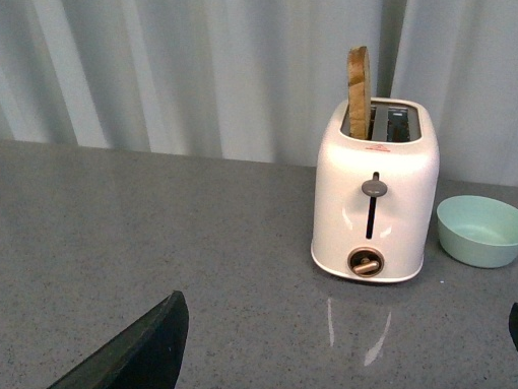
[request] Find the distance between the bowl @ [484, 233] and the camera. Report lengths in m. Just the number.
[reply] 0.572
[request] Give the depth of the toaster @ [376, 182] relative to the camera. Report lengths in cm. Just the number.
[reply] 37.3
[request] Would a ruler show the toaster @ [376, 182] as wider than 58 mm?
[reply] Yes
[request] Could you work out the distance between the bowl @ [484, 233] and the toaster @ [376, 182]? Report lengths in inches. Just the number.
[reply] 10.9
